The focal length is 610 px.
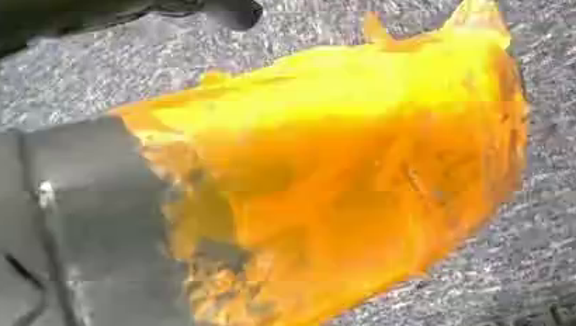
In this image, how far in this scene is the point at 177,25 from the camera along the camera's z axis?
83.7 cm

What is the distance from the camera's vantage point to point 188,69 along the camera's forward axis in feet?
2.683

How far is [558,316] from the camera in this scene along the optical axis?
1.727ft

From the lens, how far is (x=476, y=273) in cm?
58.2

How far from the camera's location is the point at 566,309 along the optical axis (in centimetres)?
52.7

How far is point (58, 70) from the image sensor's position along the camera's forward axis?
982mm

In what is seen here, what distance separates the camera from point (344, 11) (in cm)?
68.1

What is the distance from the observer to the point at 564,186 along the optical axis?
54.2 cm
